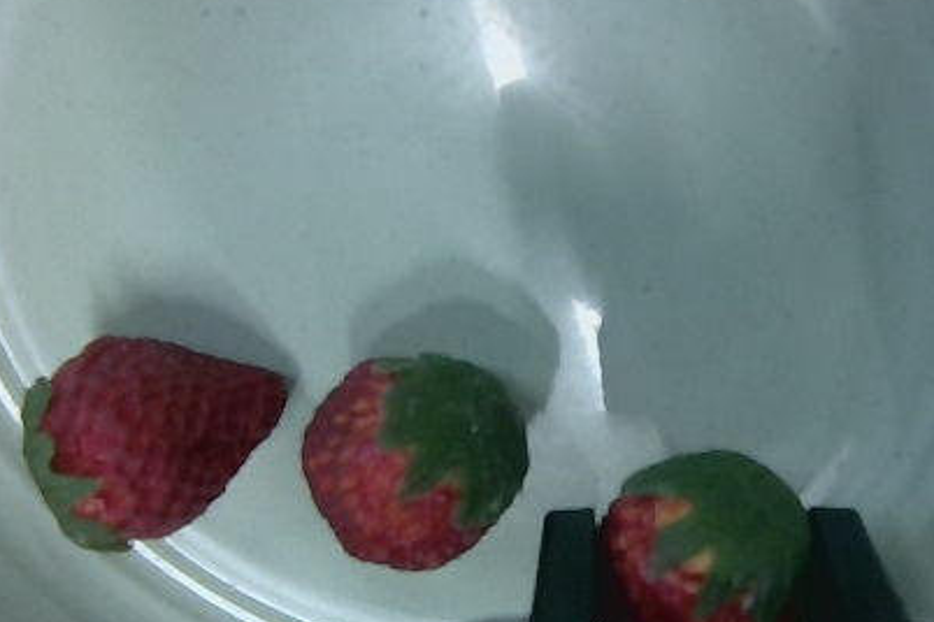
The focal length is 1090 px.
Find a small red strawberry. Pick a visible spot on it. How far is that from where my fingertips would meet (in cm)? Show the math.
Where the fingertips would meet: at (705, 576), depth ≈ 15.9 cm
Small red strawberry: at (140, 428), depth ≈ 15.7 cm
Forward = object depth - fingertip depth = 15.7 - 15.9 = -0.2 cm
Right of the fingertips ≈ -8.2 cm
Down from the fingertips ≈ -2.2 cm
Total distance = √(forward² + right² + down²) = √((-0.2)² + (-8.2)² + (-2.2)²) = 8.5 cm
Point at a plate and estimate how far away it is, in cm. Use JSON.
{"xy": [698, 98], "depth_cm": 14.4}
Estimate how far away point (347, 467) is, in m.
0.151
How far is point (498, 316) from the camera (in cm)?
16.5
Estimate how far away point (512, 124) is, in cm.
14.9
